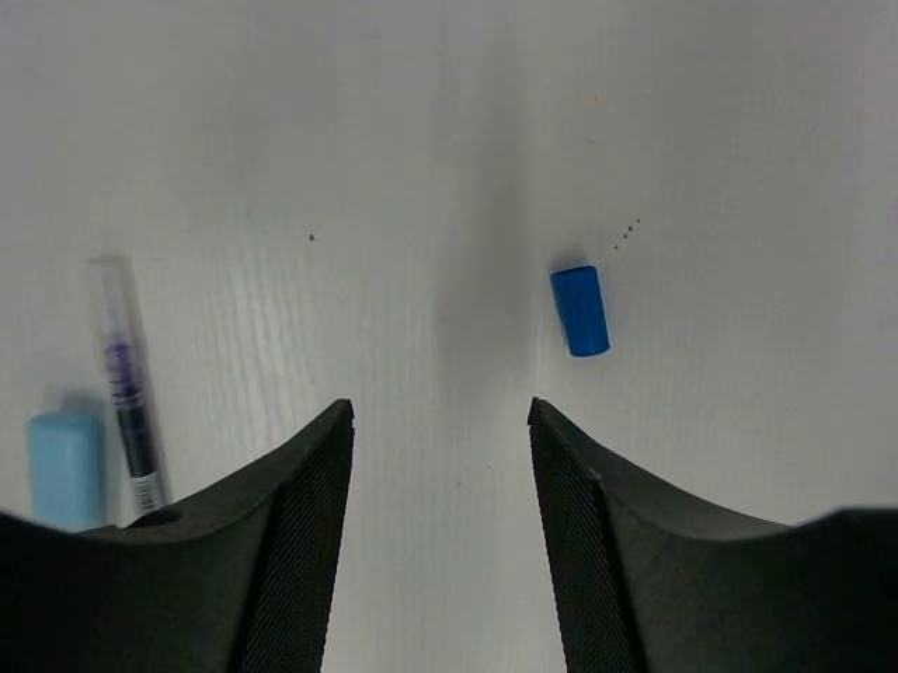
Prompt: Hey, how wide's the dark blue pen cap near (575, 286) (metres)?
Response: 0.015

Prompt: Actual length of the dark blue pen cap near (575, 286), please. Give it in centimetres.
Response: 3.3

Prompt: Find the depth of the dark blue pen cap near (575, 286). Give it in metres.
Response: 0.197

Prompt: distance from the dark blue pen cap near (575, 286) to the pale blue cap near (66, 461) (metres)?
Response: 0.200

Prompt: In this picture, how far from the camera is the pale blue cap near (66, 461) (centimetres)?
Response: 20.4

